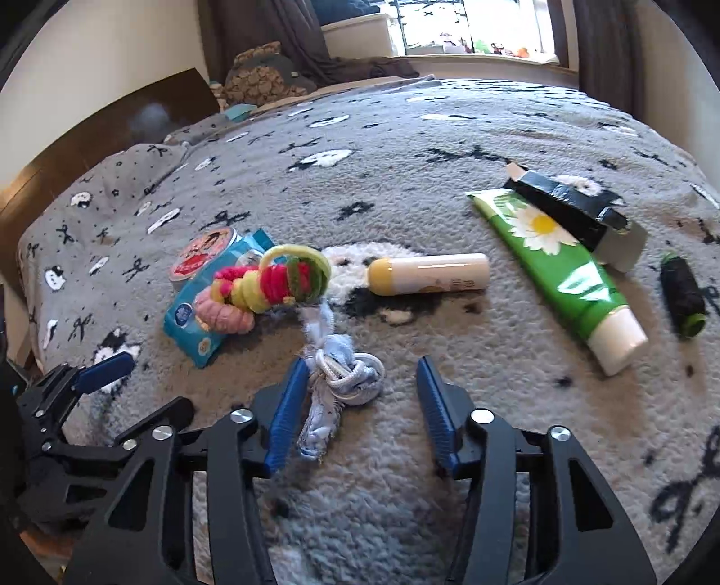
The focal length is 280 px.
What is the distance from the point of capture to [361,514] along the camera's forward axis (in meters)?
0.081

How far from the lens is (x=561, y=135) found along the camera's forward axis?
27.3cm

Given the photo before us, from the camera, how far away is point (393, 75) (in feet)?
3.596

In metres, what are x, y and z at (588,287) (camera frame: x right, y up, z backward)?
(0.115, 0.004, -0.104)

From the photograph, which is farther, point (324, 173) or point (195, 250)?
point (324, 173)

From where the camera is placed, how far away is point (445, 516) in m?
0.074

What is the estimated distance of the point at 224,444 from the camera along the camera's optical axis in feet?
0.202

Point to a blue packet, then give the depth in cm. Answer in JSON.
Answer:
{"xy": [197, 315], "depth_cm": 13.4}

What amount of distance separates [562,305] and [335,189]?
228 millimetres

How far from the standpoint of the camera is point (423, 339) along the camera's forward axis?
5.22 inches

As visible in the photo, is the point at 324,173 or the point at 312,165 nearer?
the point at 324,173

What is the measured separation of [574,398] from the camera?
8.9 centimetres

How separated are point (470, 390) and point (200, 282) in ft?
0.534

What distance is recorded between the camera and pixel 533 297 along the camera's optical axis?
13.0cm

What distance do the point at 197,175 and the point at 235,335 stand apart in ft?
1.904

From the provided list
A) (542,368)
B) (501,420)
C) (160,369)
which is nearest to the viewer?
(501,420)

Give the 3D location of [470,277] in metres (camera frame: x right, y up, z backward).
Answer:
(0.058, 0.010, -0.137)

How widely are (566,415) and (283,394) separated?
11.6 centimetres

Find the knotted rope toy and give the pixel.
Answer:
[348, 373]
